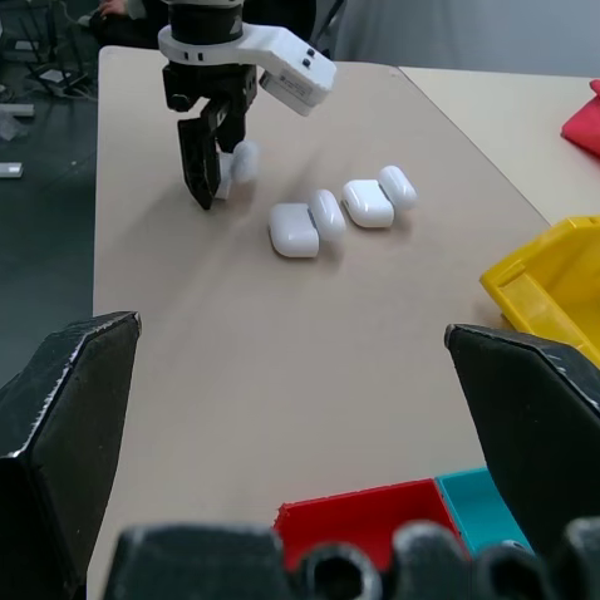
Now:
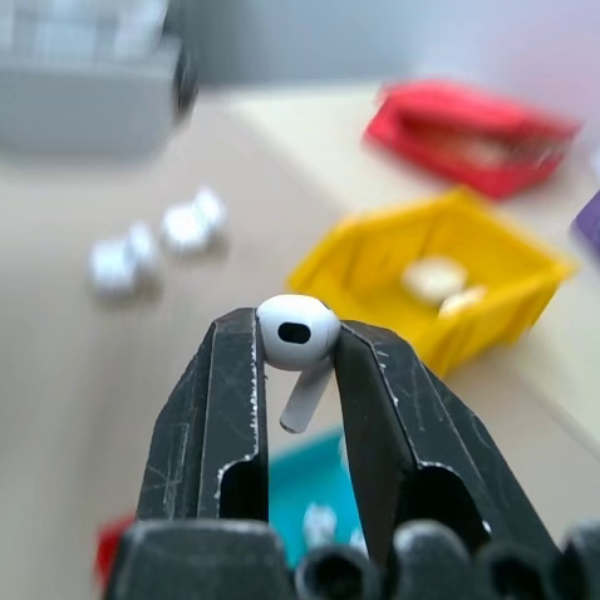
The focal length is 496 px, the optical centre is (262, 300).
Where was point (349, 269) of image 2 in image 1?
[559, 275]
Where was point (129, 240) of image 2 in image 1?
[311, 206]
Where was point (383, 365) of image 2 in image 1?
on the gripper
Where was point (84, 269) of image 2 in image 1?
[265, 228]
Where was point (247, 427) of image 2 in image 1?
on the gripper
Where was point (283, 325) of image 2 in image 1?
moved
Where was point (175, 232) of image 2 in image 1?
[359, 202]
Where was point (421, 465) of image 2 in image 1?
on the gripper
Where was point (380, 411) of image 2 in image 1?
on the gripper
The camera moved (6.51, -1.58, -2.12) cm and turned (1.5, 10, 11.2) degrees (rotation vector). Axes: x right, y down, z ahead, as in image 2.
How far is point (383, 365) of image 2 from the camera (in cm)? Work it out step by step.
Same point in image 1: it moves with the camera, so can't triangulate
Depth by eye ~ 7.2 cm
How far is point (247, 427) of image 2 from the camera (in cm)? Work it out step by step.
Same point in image 1: it moves with the camera, so can't triangulate
Depth by eye ~ 6.0 cm
